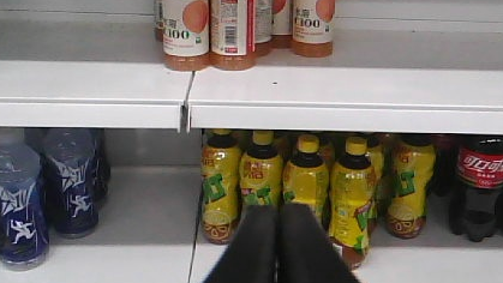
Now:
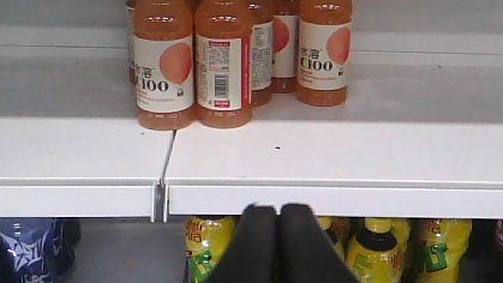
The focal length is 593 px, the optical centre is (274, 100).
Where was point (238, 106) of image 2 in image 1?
[244, 52]
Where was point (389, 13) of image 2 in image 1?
out of view
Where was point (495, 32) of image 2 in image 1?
[459, 3]
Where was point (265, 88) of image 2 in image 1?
[266, 42]
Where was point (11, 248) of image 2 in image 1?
[60, 172]
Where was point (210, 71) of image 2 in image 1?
[222, 23]
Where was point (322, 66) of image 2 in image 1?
[312, 23]
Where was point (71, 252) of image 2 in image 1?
[104, 185]
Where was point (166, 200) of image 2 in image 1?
[188, 117]
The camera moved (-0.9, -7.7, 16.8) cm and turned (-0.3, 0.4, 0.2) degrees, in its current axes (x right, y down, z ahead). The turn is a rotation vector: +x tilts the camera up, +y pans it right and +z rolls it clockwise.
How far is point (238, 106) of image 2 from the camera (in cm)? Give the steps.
In image 1: (244, 52)
Lens distortion: small
Without the rotation = (244, 52) rotated by (0.3, -0.4, -0.2) degrees = (240, 49)
Parallax in y = 49 − 106 = -57 px
Pixels from centre = 49 − 100 = -51 px
Depth = (focal length × move down − pixels from centre × move ahead) / parallax = (593 × (-7.7) − (-51) × 16.8) / (-57) = (-4566.1 − (-856.8)) / (-57) = -3709.3 / (-57) = 65.1 cm
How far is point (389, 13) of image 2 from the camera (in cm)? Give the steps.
In image 1: out of view, so can't triangulate
Estimated depth ≈ 86.0 cm
